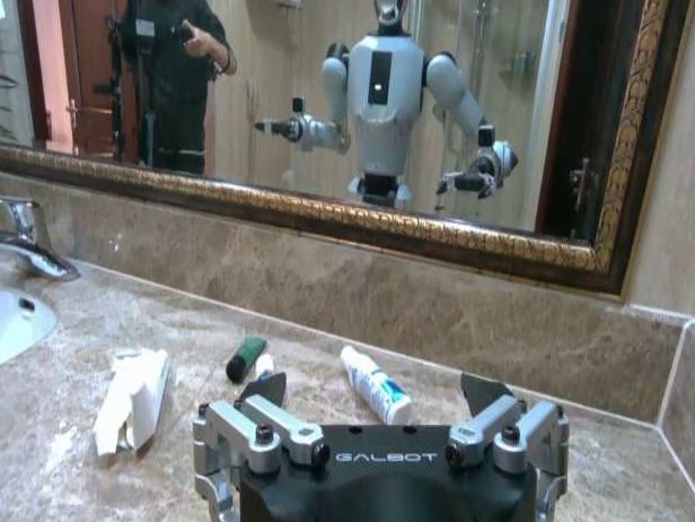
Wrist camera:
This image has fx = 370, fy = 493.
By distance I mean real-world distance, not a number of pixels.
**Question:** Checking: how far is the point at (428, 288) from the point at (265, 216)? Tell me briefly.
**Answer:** 11.6 inches

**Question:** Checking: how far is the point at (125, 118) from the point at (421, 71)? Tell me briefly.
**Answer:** 51.1 inches

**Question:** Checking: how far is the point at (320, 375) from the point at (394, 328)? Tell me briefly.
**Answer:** 5.4 inches

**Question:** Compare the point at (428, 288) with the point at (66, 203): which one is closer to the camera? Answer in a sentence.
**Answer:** The point at (428, 288) is nearer the lens.

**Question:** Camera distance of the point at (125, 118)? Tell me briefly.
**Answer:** Roughly 65.2 inches from the viewpoint.

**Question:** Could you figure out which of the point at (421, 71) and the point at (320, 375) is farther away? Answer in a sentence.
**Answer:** The point at (421, 71) is the farther one.

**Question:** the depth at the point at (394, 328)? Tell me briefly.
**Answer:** 23.8 inches.

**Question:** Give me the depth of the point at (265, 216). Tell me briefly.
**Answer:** 25.5 inches.

